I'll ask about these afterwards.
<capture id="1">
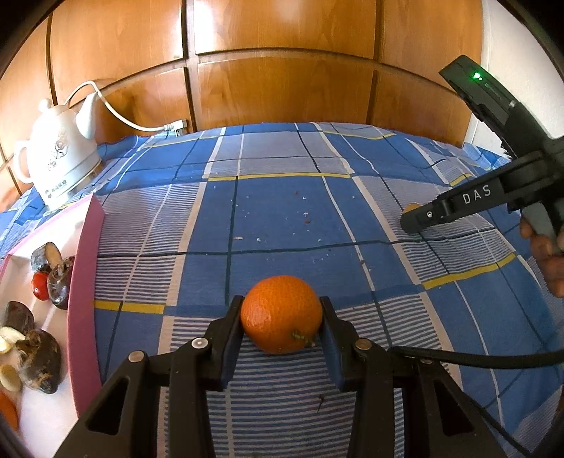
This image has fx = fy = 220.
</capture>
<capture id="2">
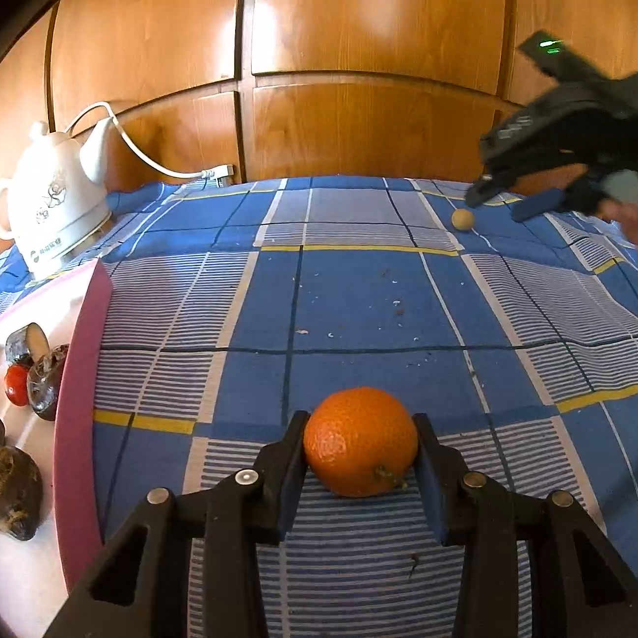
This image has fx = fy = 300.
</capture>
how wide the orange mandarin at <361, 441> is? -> About 3.8 centimetres
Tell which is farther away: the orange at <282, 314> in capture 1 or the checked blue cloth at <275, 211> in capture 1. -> The checked blue cloth
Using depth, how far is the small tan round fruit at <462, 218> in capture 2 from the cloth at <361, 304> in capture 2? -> About 16.8 centimetres
